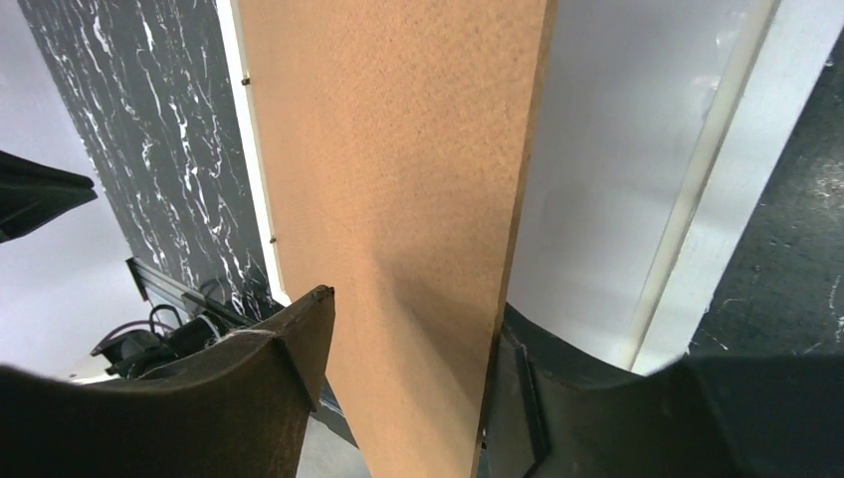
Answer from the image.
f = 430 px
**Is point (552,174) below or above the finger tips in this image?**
above

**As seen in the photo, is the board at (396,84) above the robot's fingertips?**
yes

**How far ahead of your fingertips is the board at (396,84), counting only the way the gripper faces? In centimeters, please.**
roughly 3.2 centimeters

